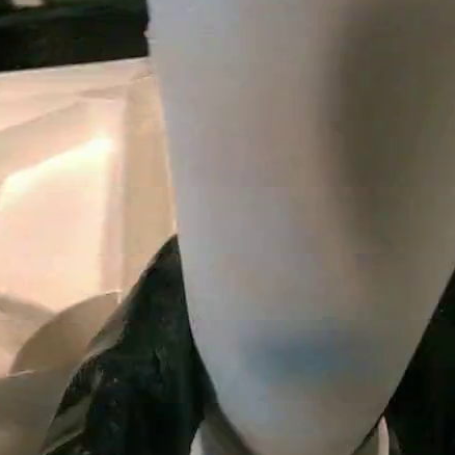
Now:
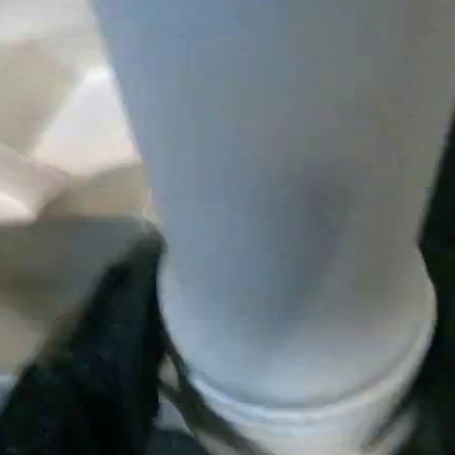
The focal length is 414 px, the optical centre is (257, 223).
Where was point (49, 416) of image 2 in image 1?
on the gripper
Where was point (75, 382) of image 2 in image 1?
on the gripper
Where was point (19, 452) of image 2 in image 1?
on the gripper
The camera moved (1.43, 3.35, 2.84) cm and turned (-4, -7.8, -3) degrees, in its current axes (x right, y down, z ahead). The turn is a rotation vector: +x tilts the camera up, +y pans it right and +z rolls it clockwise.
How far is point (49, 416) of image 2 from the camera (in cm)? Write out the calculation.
In image 1: it moves with the camera, so can't triangulate
Estimated depth ≈ 5.5 cm
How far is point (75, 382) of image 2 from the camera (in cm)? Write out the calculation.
In image 1: it moves with the camera, so can't triangulate
Estimated depth ≈ 6.0 cm
